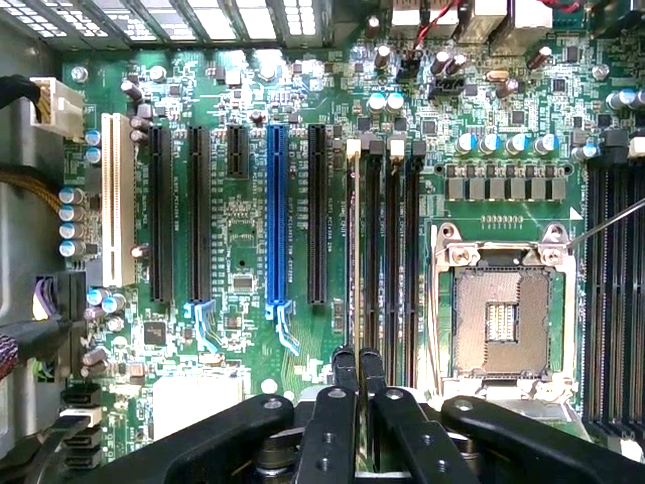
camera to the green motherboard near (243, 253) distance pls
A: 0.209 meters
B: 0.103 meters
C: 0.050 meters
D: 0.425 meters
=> A
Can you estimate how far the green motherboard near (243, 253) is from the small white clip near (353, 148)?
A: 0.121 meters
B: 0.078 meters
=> B
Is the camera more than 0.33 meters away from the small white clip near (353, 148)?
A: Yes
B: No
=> B
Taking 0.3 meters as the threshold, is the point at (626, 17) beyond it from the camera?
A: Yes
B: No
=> B
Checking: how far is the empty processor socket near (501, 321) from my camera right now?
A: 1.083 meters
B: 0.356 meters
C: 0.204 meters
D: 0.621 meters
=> C
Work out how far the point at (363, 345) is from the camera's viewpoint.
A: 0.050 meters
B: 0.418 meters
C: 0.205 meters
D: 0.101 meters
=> C
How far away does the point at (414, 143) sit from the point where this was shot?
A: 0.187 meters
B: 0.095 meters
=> A
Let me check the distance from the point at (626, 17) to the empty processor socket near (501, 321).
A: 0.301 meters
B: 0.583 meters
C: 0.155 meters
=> C
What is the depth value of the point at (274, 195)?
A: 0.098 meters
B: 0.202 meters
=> B
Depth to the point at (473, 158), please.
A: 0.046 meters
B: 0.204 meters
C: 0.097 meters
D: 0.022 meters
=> B
